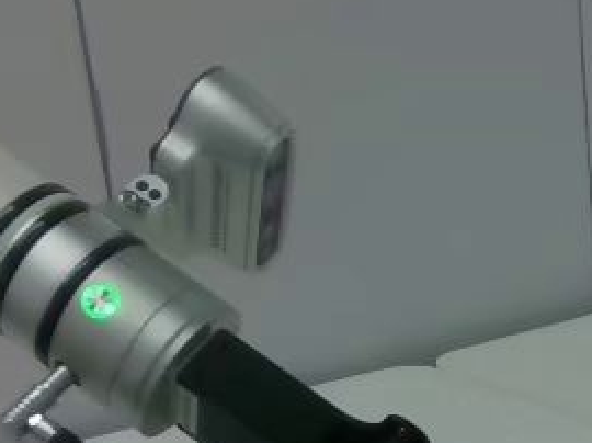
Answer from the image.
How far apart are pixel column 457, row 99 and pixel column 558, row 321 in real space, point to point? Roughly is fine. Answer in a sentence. My estimate is 21 cm.
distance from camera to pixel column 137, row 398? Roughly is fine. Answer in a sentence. Pixel column 137, row 398 sits about 49 cm away.
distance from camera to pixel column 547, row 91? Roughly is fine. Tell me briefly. Looks like 103 cm.
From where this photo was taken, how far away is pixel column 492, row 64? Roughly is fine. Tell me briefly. About 101 cm from the camera.
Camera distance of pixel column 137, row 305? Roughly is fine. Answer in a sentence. I'd estimate 49 cm.
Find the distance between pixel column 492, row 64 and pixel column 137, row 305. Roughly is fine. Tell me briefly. Looks like 57 cm.
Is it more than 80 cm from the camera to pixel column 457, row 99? yes
